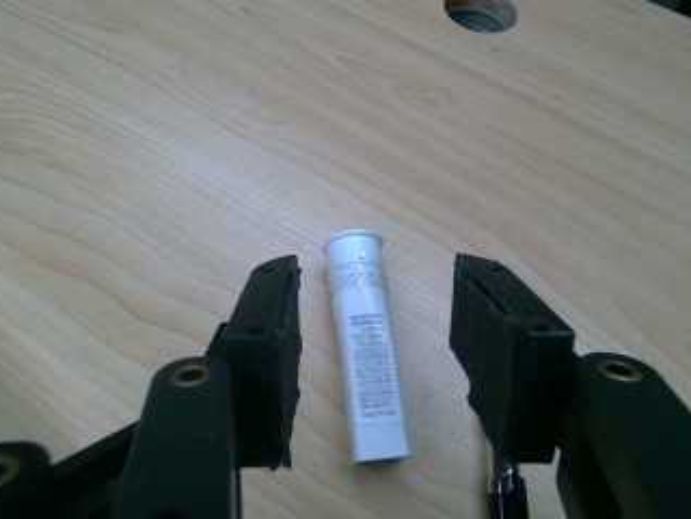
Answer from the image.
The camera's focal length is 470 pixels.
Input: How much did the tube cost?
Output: Can't tell from the photo
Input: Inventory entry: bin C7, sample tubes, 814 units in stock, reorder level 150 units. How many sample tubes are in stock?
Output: There are 814 units in stock.
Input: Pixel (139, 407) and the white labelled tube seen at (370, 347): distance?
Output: Best guess: 92 millimetres.
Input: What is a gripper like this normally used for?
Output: Grasping and holding objects
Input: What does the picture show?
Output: A small white tube with printed text lies on a light wood-grain surface between two black gripper jaws.
